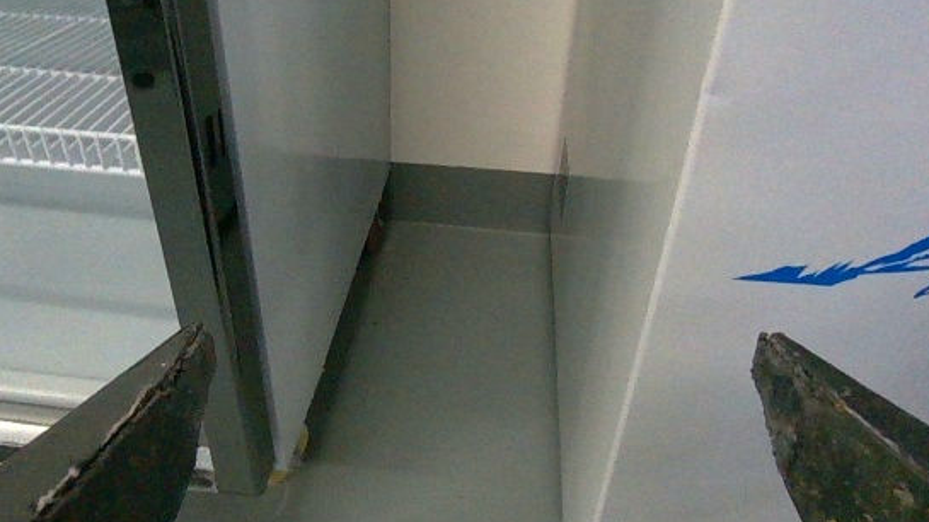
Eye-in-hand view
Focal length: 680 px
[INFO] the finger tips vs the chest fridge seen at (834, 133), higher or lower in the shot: lower
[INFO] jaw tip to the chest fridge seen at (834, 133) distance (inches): 10
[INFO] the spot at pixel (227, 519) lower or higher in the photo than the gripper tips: lower
